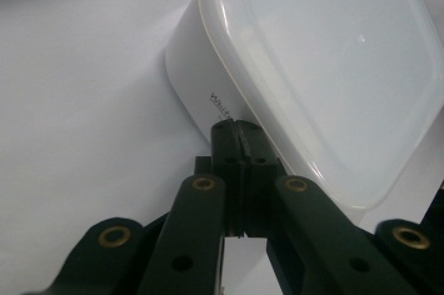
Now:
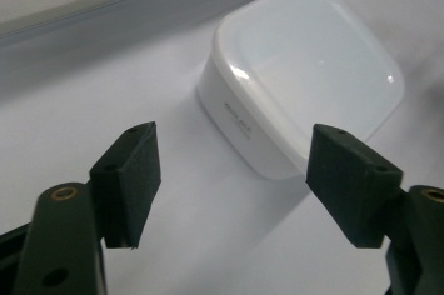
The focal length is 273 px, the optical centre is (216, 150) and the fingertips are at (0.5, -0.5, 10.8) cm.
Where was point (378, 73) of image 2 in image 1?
[422, 66]
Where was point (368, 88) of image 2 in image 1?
[412, 88]
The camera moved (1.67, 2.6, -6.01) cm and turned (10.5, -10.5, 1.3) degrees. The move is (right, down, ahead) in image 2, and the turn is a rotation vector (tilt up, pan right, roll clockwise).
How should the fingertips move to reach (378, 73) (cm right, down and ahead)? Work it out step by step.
In image 1: (422, 66)
Lens distortion: small
With the camera's turn undone = (422, 66) rotated by (-10.5, 10.5, -1.3) degrees = (500, 103)
Parallax in x = 500 - 378 = 122 px
Pixels from centre = 500 - 216 = 284 px
Depth = (focal length * move right - pixels from centre * move ahead) / parallax = (273 * 1.67 - 284 * (-6.01)) / 122 = (455.91 - (-1706.84)) / 122 = 2162.75 / 122 = 17.7 cm
Right of the camera: about 10.6 cm
Down from the camera: about -5.1 cm
From the fingertips = (right, down, depth) - fingertips = (10.6, -5.1, 17.7) - (0.5, -0.5, 10.8) = (10.1, -4.6, 6.9) cm
Would closing now pinch that exact spot? no
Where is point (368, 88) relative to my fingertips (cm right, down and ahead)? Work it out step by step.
In image 1: (412, 88)
Lens distortion: small
With the camera's turn undone = (412, 88) rotated by (-10.5, 10.5, -1.3) degrees = (492, 128)
Parallax in x = 492 - 368 = 124 px
Pixels from centre = 492 - 216 = 276 px
Depth = (focal length * move right - pixels from centre * move ahead) / parallax = (273 * 1.67 - 276 * (-6.01)) / 124 = (455.91 - (-1658.76)) / 124 = 2114.67 / 124 = 17.1 cm
Right of the camera = (x - centre x) * depth / focal length = (368 - 216) * 17.1 / 273 = 9.5 cm
Down from the camera = (y - centre y) * depth / focal length = (88 - 150) * 17.1 / 273 = -3.9 cm
From the fingertips = (right, down, depth) - fingertips = (9.5, -3.9, 17.1) - (0.5, -0.5, 10.8) = (9.0, -3.4, 6.3) cm
Would closing now pinch that exact spot? no
